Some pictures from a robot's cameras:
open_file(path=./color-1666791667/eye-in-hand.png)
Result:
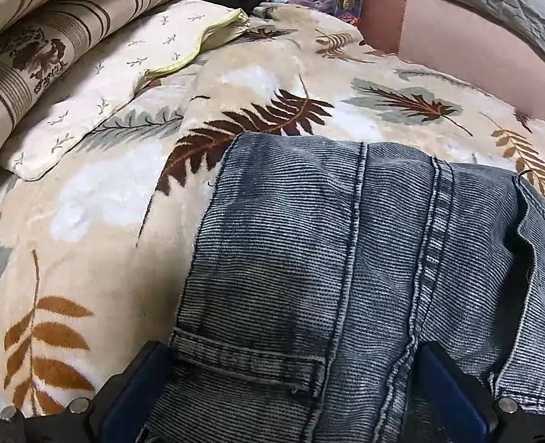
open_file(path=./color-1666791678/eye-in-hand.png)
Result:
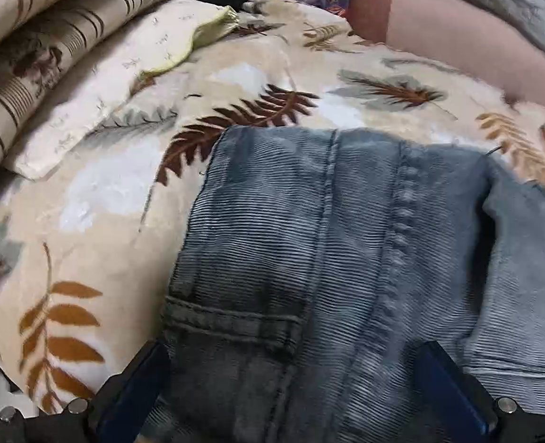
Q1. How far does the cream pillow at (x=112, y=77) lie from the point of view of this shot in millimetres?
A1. 301 mm.

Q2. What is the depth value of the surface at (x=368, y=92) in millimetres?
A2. 296 mm.

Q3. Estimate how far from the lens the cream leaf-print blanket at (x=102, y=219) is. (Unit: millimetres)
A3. 171 mm.

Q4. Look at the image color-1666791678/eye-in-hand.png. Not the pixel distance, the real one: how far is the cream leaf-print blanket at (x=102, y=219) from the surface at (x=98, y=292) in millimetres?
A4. 54 mm.

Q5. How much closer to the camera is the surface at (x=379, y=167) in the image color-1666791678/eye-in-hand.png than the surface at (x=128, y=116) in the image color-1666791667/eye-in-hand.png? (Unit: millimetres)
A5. 117 mm.

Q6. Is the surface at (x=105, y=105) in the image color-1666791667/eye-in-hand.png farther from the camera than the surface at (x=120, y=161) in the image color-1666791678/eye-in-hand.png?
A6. Yes.

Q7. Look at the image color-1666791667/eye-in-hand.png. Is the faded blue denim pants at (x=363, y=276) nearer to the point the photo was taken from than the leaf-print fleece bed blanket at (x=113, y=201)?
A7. Yes.

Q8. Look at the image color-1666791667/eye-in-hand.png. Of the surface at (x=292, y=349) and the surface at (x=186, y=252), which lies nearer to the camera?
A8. The surface at (x=292, y=349).

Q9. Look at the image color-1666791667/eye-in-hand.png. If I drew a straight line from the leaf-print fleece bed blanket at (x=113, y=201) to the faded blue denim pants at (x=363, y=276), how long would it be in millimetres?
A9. 155 mm.

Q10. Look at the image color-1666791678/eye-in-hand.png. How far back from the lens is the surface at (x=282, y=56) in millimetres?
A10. 298 mm.

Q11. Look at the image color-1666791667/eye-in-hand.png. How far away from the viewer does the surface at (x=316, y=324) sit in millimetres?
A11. 95 mm.

